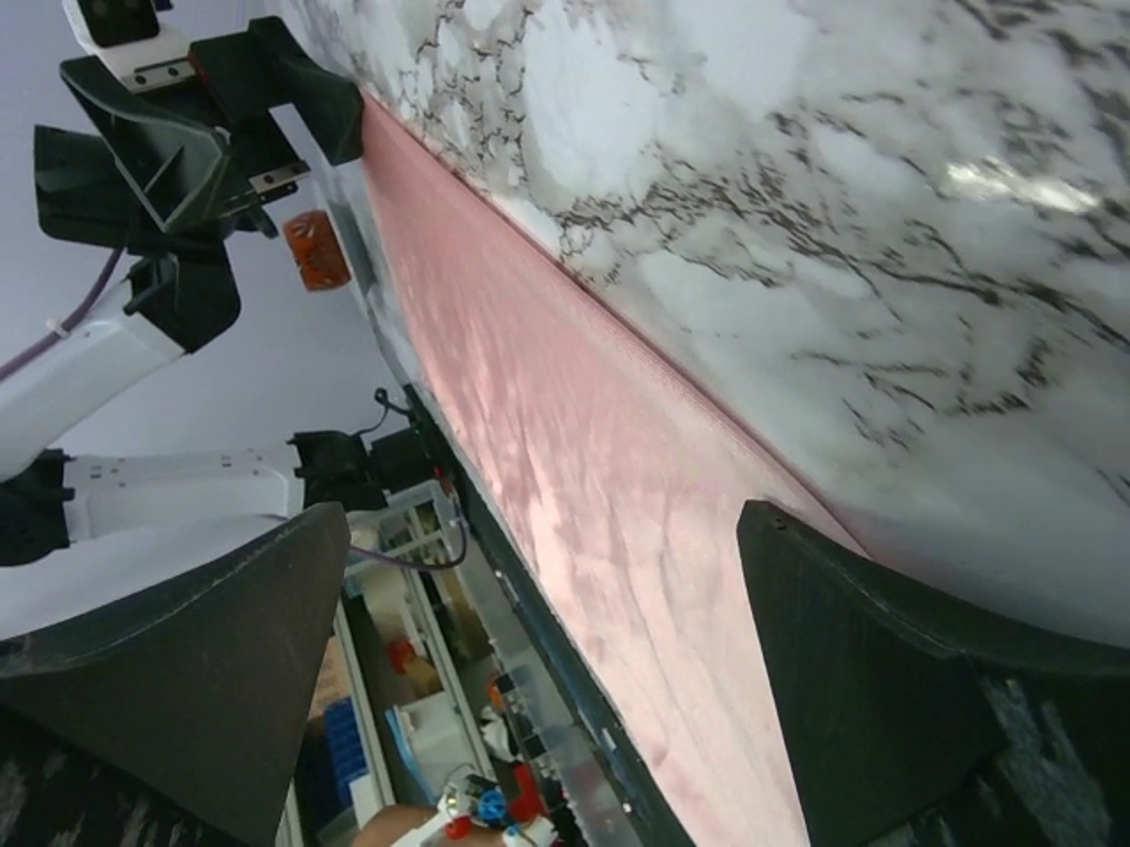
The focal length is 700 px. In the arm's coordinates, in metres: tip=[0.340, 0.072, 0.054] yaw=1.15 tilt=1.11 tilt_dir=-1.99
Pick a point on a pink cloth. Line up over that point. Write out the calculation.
Pink cloth: pixel (622, 480)
Where the gripper would land: (704, 449)
Offset right in the image ≈ -0.035 m
Offset up in the image ≈ -0.057 m
Image right, in the arm's axes = (cos(yaw), sin(yaw)) = (cos(1.15), sin(1.15)) = (0.408, 0.913)
Image up, in the arm's axes = (-sin(yaw), cos(yaw)) = (-0.913, 0.408)
Move = offset right × image right + offset up × image up = -0.035 × (0.408, 0.913) + (-0.057) × (-0.913, 0.408) = (0.038, -0.055) m
Goal = tip + move = (0.340, 0.072) + (0.038, -0.055) = (0.378, 0.017) m
Length of the move = √(0.038² + (-0.055)²) = 0.067 m
Lined up already (within 0.02 m)? 0.067 ≥ 0.02, so no
